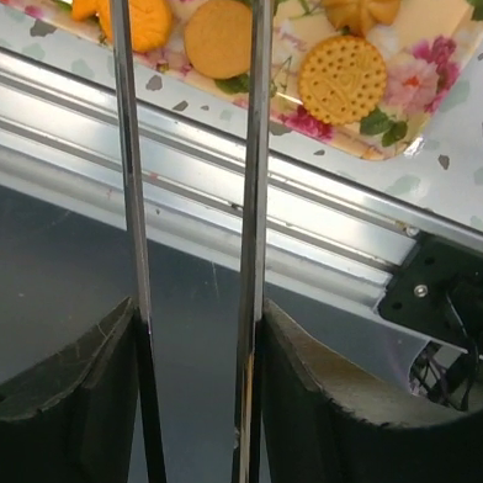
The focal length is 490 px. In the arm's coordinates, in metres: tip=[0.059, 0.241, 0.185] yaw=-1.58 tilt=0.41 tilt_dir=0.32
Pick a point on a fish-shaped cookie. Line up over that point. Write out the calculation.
Fish-shaped cookie: at (150, 11)
Spot straight below the gripper: (241, 148)
Error right in the picture ≈ -0.049 m
Error up in the picture ≈ 0.079 m
Picture right, in the arm's axes = (cos(yaw), sin(yaw)) = (cos(-1.58), sin(-1.58)) = (-0.009, -1.000)
Picture up, in the arm's axes = (-sin(yaw), cos(yaw)) = (1.000, -0.009)
Move = error right × picture right + error up × picture up = -0.049 × (-0.009, -1.000) + 0.079 × (1.000, -0.009) = (0.079, 0.048) m
Target = tip + move = (0.059, 0.241) + (0.079, 0.048) = (0.138, 0.289) m
Distance to move = √(0.079² + 0.048²) = 0.092 m
Lined up before the move (within 0.02 m)? 0.092 ≥ 0.02, so no
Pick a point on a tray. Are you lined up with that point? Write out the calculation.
Tray: at (449, 11)
Spot straight below the gripper: (241, 148)
Error right in the picture ≈ 0.106 m
Error up in the picture ≈ 0.079 m
Picture right, in the arm's axes = (cos(yaw), sin(yaw)) = (cos(-1.58), sin(-1.58)) = (-0.009, -1.000)
Picture up, in the arm's axes = (-sin(yaw), cos(yaw)) = (1.000, -0.009)
Move = error right × picture right + error up × picture up = 0.106 × (-0.009, -1.000) + 0.079 × (1.000, -0.009) = (0.078, -0.107) m
Target = tip + move = (0.059, 0.241) + (0.078, -0.107) = (0.137, 0.134) m
Distance to move = √(0.078² + (-0.107)²) = 0.132 m
Lined up (within 0.02 m)? 0.132 ≥ 0.02, so no
